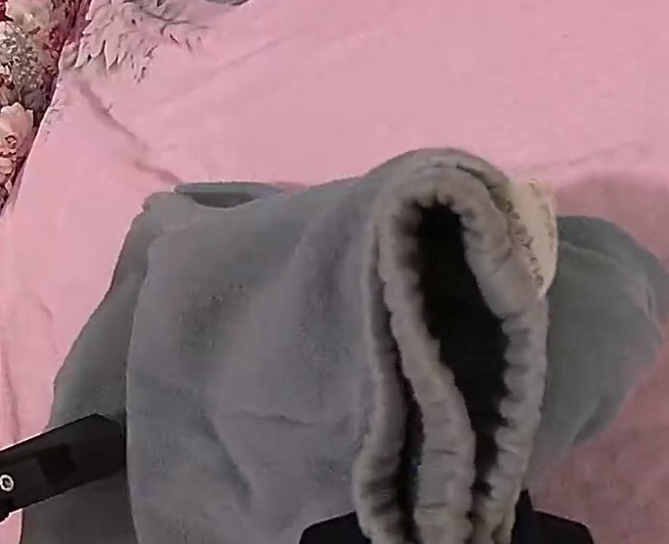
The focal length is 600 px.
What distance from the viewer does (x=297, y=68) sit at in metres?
0.292

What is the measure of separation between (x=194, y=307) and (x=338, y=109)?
129 millimetres

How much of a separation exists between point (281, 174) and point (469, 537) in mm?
207

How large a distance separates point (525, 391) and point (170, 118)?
1.090 feet

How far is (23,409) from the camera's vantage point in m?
0.381

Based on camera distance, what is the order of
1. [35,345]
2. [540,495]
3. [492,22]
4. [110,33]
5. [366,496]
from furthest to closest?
[110,33]
[35,345]
[492,22]
[540,495]
[366,496]

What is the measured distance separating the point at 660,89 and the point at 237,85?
9.04 inches

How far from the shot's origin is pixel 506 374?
0.283 feet

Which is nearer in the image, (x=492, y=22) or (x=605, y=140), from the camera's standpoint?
(x=605, y=140)

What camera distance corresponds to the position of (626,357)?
0.373ft

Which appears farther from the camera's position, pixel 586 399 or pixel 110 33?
pixel 110 33

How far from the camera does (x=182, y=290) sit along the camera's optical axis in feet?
0.553

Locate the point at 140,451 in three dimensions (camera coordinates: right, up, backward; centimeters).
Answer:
(-5.8, -5.1, -16.5)

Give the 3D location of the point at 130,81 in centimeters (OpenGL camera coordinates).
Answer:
(-16.4, 14.9, -44.1)

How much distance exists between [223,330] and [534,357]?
0.091 metres

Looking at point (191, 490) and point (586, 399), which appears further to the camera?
point (191, 490)

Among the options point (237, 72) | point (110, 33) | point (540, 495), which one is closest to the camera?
point (540, 495)

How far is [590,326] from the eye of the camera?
4.48 inches

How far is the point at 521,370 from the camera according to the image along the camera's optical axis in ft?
0.280

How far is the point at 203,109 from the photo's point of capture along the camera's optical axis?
0.340 m

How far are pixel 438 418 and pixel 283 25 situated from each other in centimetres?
28.8

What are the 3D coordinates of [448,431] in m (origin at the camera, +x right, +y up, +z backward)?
(0.016, -0.022, -0.081)

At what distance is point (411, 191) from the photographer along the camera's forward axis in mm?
85
